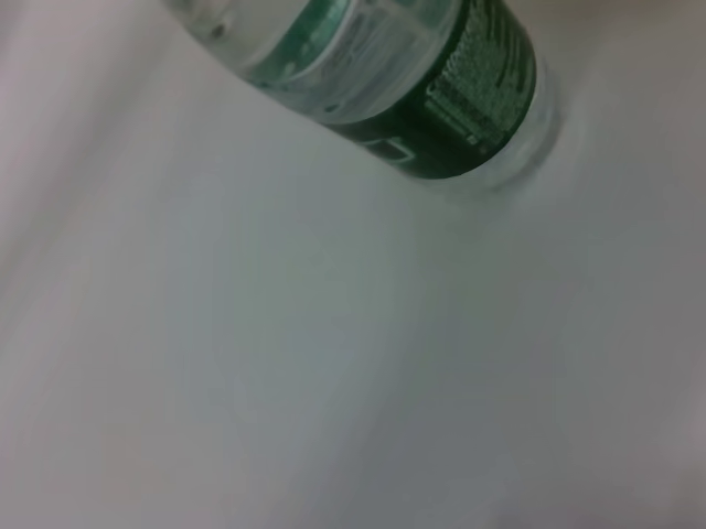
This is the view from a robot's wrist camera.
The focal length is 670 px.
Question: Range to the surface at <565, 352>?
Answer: approximately 8.1 in

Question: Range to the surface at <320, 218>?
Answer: approximately 10.5 in

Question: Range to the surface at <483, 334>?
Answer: approximately 8.7 in

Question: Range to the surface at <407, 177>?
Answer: approximately 9.7 in

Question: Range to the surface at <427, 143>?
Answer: approximately 7.1 in

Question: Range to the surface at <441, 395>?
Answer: approximately 8.9 in

